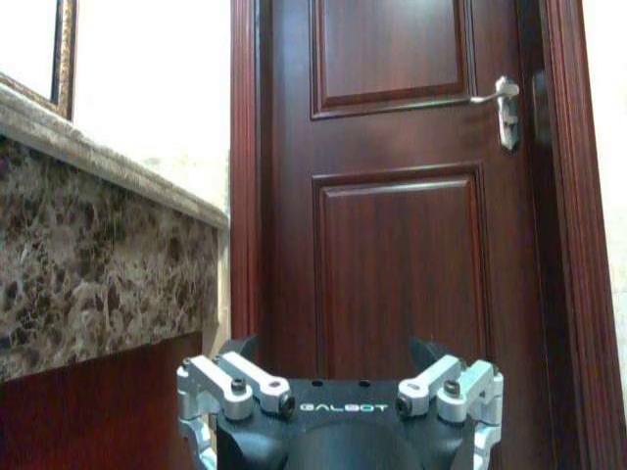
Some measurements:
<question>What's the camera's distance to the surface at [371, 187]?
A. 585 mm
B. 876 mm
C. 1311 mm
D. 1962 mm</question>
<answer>B. 876 mm</answer>
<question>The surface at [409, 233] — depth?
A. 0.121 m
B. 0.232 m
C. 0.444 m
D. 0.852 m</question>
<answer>D. 0.852 m</answer>
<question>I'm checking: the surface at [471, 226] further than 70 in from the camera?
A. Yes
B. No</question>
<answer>B. No</answer>
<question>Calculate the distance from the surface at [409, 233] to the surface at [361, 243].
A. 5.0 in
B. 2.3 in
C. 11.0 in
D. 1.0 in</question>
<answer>A. 5.0 in</answer>
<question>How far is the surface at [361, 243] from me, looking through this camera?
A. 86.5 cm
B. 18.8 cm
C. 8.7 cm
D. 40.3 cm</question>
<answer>A. 86.5 cm</answer>
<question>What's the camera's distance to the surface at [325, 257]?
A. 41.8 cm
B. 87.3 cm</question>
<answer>B. 87.3 cm</answer>
